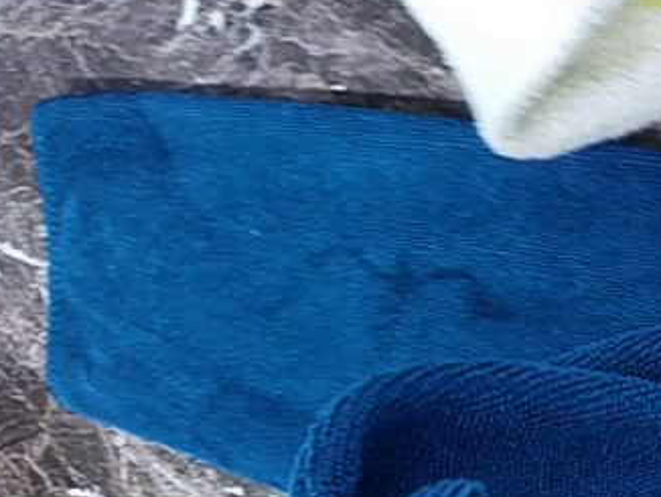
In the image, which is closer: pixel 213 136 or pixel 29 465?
pixel 213 136

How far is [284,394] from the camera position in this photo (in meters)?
0.223

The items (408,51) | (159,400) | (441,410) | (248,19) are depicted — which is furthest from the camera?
(159,400)

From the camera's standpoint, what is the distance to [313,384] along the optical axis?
0.216 metres

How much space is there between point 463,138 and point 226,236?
0.285 ft

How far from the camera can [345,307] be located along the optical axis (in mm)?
207

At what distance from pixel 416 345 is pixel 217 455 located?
92 mm

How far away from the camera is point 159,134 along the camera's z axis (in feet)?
0.771

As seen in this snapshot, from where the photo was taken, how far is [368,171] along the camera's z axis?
19.5cm

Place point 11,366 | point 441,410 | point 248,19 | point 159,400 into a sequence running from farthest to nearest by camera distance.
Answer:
point 11,366
point 159,400
point 248,19
point 441,410

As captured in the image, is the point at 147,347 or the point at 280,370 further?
the point at 147,347

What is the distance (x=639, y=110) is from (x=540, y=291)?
58mm

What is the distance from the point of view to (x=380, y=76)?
19.5cm

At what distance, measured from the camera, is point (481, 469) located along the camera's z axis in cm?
9.9

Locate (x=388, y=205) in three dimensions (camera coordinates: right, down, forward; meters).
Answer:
(0.016, -0.012, 0.195)

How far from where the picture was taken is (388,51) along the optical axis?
0.192 meters

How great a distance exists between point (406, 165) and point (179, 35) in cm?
9.9

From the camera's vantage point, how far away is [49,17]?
266mm

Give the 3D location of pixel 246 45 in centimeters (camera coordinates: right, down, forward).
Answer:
(-2.8, -6.5, 21.7)

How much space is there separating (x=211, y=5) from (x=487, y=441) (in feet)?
0.579

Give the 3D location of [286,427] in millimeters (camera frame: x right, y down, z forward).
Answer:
(-15, 59, 224)

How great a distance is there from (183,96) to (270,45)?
37mm

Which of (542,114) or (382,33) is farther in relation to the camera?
(382,33)
